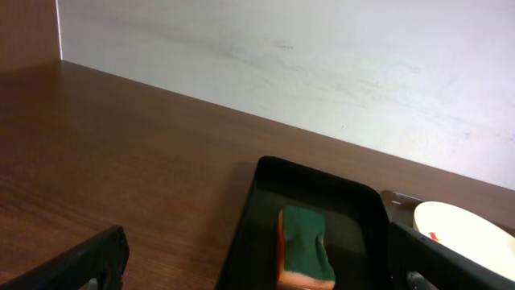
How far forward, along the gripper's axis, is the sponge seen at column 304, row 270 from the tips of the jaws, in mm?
107 millimetres
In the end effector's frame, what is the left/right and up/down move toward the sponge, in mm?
right 46 millimetres; down 152 millimetres
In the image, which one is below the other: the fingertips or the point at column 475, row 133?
the fingertips
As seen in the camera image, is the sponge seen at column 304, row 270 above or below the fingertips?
below
